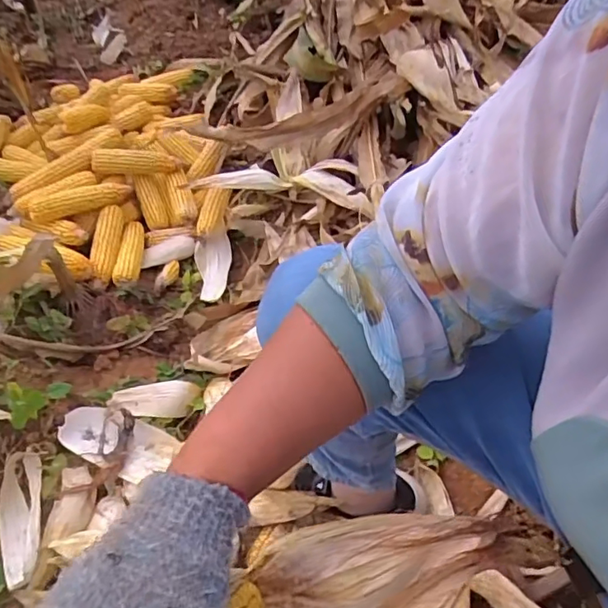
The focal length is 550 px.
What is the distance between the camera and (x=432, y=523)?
0.37 metres

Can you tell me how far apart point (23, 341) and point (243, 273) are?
42.7 centimetres

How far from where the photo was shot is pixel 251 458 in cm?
30.1

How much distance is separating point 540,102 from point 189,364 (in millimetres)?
818

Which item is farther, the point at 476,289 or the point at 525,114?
the point at 476,289

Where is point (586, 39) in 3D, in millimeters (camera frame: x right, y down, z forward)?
(109, -102, 211)

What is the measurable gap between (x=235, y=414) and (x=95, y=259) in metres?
0.88

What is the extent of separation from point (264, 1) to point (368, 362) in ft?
5.97

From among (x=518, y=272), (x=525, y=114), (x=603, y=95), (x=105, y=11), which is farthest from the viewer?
(x=105, y=11)

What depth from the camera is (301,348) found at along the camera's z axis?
335 mm

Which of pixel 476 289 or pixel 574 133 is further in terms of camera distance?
pixel 476 289

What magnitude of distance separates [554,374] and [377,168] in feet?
2.90

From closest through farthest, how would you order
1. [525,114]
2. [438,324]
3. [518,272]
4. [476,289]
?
[525,114]
[518,272]
[476,289]
[438,324]

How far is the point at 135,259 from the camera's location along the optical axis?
114.6cm

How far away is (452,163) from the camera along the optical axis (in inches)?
11.81

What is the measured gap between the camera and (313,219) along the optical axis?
1.10m

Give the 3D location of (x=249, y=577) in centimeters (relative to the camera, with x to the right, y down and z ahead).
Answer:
(-3.7, 18.5, 37.0)

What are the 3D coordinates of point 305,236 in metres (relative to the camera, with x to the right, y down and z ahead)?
(0.002, -0.135, 1.096)

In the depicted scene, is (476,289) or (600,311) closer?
(600,311)

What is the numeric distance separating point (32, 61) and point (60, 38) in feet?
1.32

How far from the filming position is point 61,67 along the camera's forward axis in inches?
71.09

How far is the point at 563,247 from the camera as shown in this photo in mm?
246

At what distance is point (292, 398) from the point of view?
0.32 meters
